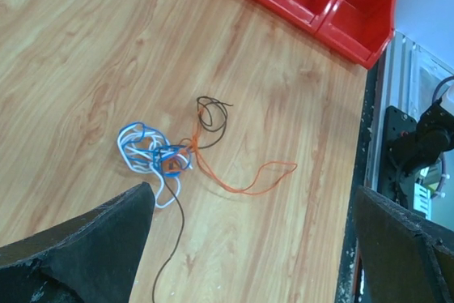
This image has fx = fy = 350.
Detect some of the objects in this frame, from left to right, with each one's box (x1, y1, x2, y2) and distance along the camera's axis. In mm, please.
1. blue and white wire: [117, 122, 192, 209]; 400 mm
2. orange wire: [180, 108, 298, 196]; 449 mm
3. black wire: [197, 96, 233, 149]; 481 mm

